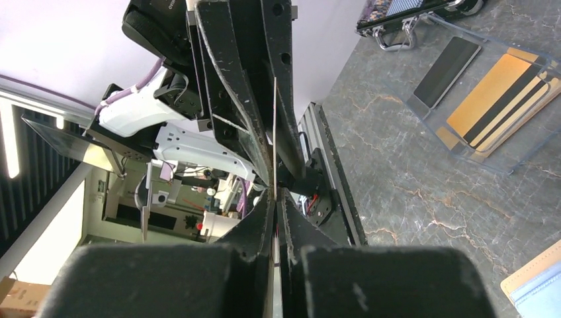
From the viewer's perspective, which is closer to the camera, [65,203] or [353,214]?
[353,214]

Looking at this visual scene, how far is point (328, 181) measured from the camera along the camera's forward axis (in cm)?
58.0

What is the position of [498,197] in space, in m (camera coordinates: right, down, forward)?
(0.205, 0.034, 0.264)

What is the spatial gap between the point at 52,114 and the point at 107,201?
4.41 m

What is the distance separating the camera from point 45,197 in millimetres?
3845

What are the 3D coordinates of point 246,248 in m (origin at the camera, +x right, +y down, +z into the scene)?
(-0.008, 0.023, 0.073)

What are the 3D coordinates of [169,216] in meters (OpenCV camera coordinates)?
(-1.610, 0.834, 4.191)

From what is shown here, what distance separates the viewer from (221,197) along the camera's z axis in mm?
1599

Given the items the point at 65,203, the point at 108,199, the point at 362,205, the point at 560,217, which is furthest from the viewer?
the point at 108,199

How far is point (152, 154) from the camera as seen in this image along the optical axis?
52.7cm

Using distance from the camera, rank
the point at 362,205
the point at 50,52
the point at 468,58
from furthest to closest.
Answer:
the point at 50,52
the point at 362,205
the point at 468,58

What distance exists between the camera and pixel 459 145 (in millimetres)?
321

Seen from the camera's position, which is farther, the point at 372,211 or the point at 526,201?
the point at 372,211

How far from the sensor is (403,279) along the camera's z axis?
0.03m

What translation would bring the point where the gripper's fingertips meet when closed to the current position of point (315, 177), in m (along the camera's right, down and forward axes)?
(0.077, 0.019, 0.451)

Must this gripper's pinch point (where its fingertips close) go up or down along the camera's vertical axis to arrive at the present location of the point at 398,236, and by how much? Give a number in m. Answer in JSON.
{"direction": "down", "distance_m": 0.080}

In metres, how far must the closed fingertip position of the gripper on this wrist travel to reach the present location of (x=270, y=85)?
0.08

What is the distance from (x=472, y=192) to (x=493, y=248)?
0.06 metres

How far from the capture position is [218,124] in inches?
8.56

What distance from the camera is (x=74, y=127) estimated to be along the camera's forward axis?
778 millimetres

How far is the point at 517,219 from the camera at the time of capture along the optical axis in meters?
0.24

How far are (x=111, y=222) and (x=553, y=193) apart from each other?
210.82 inches

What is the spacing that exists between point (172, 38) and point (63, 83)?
0.68m

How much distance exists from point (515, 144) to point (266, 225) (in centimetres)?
28.4

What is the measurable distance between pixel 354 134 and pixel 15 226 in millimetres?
4409

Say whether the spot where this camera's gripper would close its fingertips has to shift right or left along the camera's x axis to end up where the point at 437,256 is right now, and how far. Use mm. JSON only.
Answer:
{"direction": "right", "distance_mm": 19}

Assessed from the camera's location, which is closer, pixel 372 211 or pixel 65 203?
pixel 372 211
